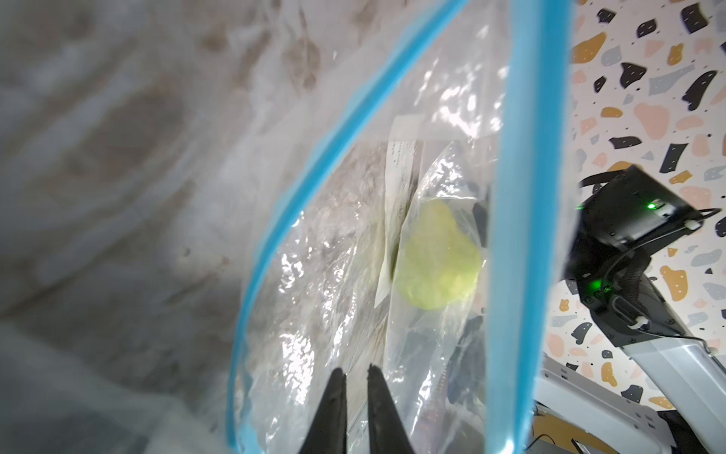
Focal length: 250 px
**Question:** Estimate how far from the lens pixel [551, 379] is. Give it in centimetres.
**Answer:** about 36.7 centimetres

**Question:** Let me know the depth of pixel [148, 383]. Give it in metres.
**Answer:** about 0.064 metres

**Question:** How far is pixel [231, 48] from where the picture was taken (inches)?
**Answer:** about 2.4 inches

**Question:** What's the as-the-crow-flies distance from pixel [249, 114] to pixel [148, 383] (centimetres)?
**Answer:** about 7.0 centimetres

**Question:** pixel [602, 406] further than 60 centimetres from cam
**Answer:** no

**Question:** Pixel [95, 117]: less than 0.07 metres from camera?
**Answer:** yes

